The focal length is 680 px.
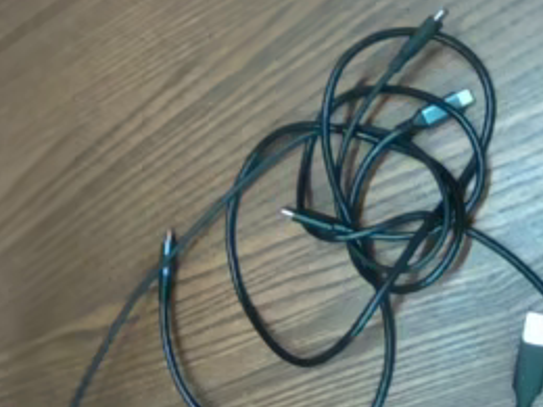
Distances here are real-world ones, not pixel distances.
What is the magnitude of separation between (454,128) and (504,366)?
0.414 feet

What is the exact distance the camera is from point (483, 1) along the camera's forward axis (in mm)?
353

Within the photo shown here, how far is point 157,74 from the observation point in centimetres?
44.0

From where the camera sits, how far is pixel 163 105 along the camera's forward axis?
0.44 meters

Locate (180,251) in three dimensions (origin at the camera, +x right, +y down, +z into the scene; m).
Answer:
(-0.054, 0.029, 0.422)

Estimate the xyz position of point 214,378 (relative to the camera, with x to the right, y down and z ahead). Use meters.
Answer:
(-0.033, 0.104, 0.404)

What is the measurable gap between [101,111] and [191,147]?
2.93 inches

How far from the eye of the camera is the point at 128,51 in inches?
17.81

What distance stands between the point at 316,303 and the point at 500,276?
0.10 m

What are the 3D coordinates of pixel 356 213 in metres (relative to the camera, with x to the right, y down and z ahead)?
(0.048, 0.006, 0.372)

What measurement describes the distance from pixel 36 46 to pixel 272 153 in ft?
0.66

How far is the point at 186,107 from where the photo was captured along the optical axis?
1.406 ft

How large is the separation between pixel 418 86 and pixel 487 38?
4.4 centimetres

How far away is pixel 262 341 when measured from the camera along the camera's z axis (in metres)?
0.39

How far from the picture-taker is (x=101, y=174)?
0.45m

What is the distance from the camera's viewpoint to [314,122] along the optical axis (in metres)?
0.39

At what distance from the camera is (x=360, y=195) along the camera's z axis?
0.37 meters

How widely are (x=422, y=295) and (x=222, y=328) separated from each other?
12.3 centimetres

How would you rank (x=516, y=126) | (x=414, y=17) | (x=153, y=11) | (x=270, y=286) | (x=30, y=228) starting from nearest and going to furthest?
1. (x=516, y=126)
2. (x=414, y=17)
3. (x=270, y=286)
4. (x=153, y=11)
5. (x=30, y=228)

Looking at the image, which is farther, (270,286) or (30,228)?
(30,228)

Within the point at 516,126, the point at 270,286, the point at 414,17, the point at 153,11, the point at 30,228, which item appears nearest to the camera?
the point at 516,126

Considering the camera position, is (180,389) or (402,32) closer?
(402,32)

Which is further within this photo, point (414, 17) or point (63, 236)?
point (63, 236)
